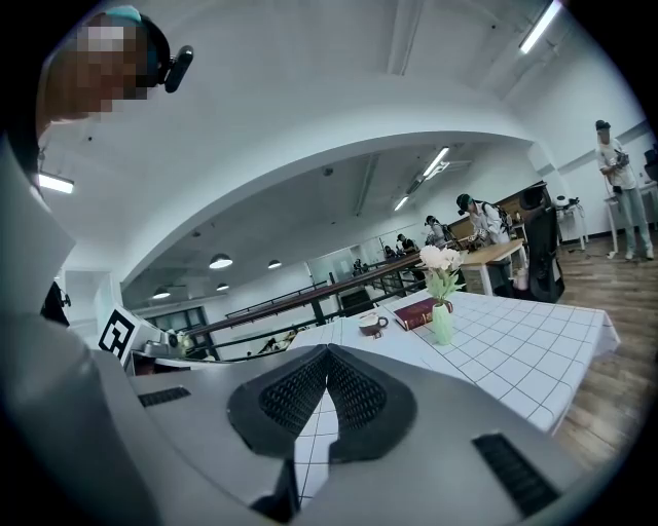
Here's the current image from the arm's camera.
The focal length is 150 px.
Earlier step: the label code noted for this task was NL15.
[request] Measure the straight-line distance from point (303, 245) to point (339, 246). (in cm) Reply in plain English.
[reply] Somewhere around 112 cm.
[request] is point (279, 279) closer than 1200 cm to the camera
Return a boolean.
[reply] True
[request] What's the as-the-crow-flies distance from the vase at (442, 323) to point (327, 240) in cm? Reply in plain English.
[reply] Just about 453 cm.
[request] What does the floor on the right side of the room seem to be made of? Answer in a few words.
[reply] Wood or wood-look planks
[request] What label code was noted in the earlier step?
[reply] The label code noted earlier was NL15.
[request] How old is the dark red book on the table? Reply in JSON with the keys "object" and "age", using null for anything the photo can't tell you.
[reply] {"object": "dark red book", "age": null}
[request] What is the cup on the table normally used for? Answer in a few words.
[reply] Holding drinks
